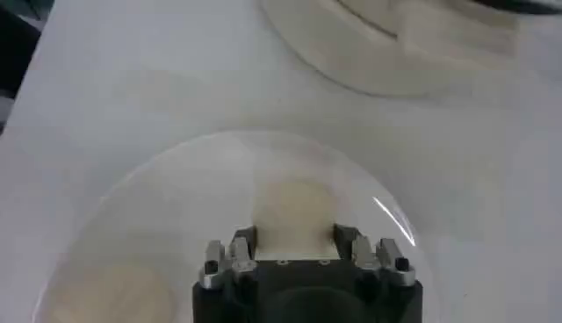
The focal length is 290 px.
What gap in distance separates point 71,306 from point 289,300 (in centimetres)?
18.5

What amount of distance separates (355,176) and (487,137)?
18.6cm

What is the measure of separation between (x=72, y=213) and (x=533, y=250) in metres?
0.45

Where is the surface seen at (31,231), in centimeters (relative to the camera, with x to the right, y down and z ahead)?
(-19.5, 5.1, 21.9)

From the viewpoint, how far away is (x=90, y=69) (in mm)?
249

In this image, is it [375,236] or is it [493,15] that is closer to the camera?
[493,15]

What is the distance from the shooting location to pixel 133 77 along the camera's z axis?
0.26 metres

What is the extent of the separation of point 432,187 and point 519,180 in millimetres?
117

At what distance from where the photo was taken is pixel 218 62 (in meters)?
0.27

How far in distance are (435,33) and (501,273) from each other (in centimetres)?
26.9

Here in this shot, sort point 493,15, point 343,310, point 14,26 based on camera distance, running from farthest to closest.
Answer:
point 14,26 > point 493,15 > point 343,310

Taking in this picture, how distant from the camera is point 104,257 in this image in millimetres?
209

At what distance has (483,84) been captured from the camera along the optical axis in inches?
13.22

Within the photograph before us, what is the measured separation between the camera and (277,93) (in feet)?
0.92

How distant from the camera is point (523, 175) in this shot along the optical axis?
324 mm

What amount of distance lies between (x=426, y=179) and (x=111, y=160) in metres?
0.30

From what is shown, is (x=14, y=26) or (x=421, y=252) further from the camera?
(x=14, y=26)

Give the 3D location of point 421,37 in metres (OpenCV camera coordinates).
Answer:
(0.082, -0.075, 0.167)

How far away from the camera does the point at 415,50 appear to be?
169mm

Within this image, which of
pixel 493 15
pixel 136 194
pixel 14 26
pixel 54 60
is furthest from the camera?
pixel 14 26

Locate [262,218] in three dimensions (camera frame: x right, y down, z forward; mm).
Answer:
(-15, 38, 205)

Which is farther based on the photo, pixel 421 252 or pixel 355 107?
pixel 355 107

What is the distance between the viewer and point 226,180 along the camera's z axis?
0.24m
